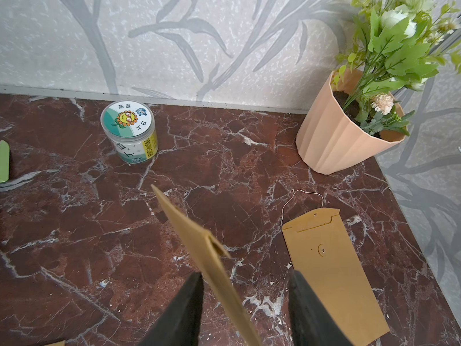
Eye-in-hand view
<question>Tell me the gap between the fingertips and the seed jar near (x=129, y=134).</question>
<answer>The seed jar near (x=129, y=134) sits 33.1 cm from the gripper's fingertips.</answer>
